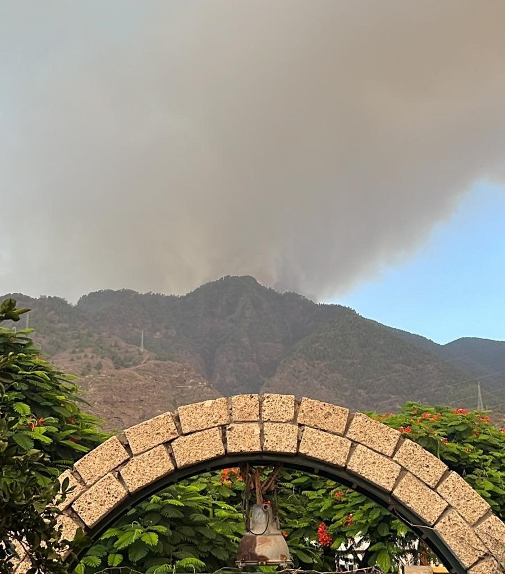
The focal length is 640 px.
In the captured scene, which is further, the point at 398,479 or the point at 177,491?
the point at 177,491

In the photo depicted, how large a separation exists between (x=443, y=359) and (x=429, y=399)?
9.04m

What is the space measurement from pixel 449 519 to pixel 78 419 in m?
4.12

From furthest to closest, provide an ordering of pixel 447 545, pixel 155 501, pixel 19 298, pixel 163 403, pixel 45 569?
pixel 19 298
pixel 163 403
pixel 155 501
pixel 447 545
pixel 45 569

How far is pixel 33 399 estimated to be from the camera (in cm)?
642

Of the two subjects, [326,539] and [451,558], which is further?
[326,539]

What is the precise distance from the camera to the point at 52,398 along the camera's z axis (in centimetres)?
652

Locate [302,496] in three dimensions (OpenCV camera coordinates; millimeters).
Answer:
(683, 2881, 8773)

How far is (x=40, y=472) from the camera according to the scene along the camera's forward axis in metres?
6.04

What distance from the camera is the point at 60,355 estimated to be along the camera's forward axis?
36.8m

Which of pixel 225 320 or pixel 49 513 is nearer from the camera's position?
pixel 49 513

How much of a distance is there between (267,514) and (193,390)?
94.9 ft

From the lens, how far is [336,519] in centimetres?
798

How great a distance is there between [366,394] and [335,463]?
32.5m

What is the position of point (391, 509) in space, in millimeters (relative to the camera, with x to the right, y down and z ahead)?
(1068, 1703, 4887)

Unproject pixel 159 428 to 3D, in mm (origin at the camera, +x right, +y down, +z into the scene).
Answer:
(-692, 1049, 4727)

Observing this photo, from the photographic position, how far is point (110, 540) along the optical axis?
20.5 ft

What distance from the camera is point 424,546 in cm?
725

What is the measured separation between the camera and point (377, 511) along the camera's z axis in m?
7.13

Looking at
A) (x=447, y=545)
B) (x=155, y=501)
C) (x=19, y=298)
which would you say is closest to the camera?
(x=447, y=545)

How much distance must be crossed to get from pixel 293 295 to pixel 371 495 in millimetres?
50152

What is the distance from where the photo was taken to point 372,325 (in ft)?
142

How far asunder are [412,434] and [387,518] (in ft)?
3.60
